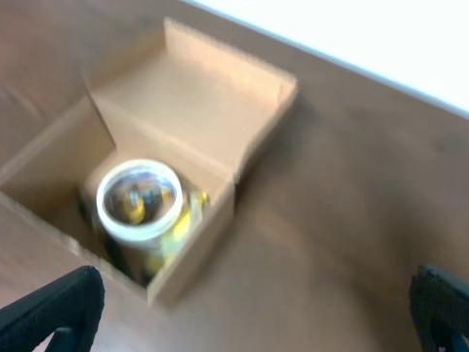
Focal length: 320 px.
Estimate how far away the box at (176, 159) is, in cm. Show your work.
Physical size ≈ 19.8 cm
Edge pixels: (84, 97), (233, 197)
Size in the image = √((233 − 84)² + (197 − 97)²) = 179 px
Distance from the camera = focal length × physical size / size in the image = 320 × 19.8 / 179 = 35.4 cm
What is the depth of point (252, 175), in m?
0.433
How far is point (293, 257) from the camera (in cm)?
38.3
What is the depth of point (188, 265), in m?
0.312
